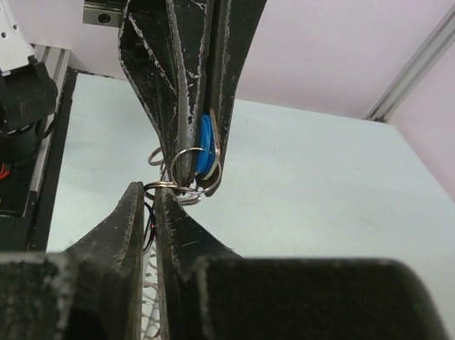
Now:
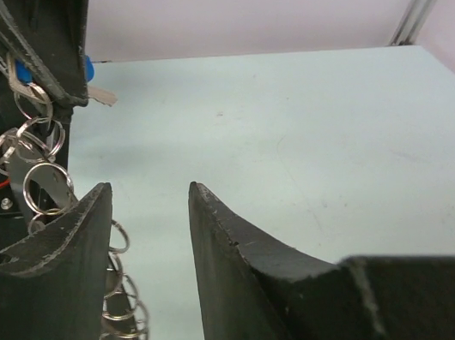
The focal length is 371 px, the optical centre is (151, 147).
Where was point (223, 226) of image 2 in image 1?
on the gripper
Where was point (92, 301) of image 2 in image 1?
on the gripper
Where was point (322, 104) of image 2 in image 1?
[304, 161]
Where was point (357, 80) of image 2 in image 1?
[336, 145]
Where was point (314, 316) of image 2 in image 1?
on the gripper
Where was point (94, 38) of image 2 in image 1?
[101, 52]
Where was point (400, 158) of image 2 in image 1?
[366, 225]
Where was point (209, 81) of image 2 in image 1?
hidden
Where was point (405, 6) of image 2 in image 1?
[386, 87]
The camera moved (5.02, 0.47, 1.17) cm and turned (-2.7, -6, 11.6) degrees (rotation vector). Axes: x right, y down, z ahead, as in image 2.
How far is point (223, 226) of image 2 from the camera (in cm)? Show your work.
Same point in image 1: it moves with the camera, so can't triangulate
Estimated depth ≈ 9.5 cm
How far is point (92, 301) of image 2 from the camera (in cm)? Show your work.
Same point in image 1: it moves with the camera, so can't triangulate
Estimated depth ≈ 9.5 cm
